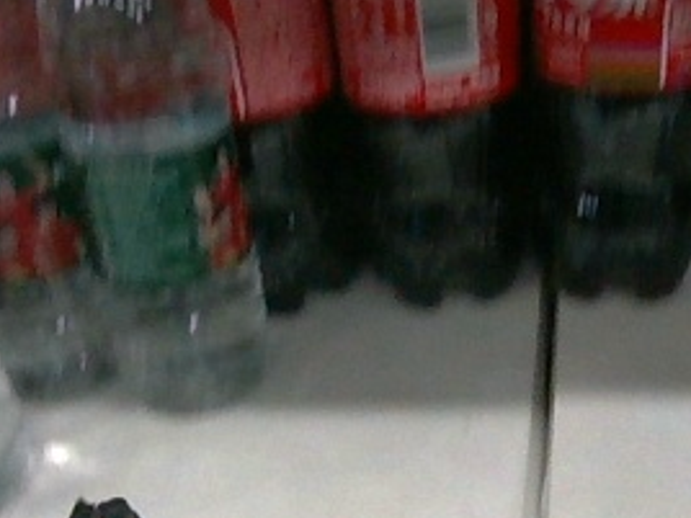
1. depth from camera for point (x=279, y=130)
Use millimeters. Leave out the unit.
432
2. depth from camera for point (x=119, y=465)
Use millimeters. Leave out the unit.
396
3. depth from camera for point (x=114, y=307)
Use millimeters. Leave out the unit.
405
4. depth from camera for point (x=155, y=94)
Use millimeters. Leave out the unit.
351
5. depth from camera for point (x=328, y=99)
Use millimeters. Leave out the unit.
427
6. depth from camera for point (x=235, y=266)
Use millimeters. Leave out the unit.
399
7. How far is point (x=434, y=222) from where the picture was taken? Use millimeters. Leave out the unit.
445
